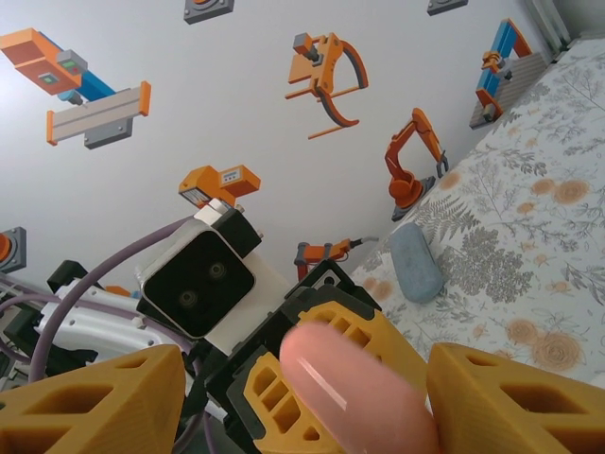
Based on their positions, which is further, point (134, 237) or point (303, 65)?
point (134, 237)

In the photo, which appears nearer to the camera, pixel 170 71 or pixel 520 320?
pixel 520 320

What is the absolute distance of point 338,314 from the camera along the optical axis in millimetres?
160

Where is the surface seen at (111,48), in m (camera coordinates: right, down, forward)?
(-0.301, -0.278, 0.578)

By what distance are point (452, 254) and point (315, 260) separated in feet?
1.004

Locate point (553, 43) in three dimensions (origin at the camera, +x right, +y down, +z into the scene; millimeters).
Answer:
(486, -356, 717)

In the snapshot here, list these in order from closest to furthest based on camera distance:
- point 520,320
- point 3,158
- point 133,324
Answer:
point 133,324 → point 520,320 → point 3,158

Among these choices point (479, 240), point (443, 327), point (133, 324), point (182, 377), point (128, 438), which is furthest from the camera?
point (479, 240)

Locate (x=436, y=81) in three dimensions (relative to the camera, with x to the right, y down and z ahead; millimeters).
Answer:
(256, -278, 715)

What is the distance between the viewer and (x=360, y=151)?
0.734 meters

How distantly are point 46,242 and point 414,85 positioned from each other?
29.03 inches

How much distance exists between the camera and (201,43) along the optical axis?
0.604 m

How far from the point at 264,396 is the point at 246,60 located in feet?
1.969

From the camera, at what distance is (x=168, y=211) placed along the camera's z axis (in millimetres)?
693

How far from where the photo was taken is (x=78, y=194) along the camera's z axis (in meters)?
0.647

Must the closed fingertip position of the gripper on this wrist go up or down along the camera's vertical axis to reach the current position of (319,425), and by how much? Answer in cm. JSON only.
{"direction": "down", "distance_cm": 3.3}

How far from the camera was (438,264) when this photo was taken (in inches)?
22.93

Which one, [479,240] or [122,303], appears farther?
[479,240]

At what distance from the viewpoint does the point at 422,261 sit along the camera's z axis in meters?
0.561

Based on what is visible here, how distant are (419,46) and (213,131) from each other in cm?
40.8

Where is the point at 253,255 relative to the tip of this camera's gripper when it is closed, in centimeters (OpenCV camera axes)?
(-2.6, -1.9, 10.1)

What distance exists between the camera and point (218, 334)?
19.1 cm

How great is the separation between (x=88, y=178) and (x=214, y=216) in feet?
1.823

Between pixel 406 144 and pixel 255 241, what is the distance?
2.053 feet

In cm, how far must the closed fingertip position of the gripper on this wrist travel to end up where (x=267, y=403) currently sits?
6.4

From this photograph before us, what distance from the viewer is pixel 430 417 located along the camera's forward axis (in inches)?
3.44

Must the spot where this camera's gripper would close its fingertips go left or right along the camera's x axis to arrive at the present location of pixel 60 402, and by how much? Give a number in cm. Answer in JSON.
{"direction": "left", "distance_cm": 4.7}
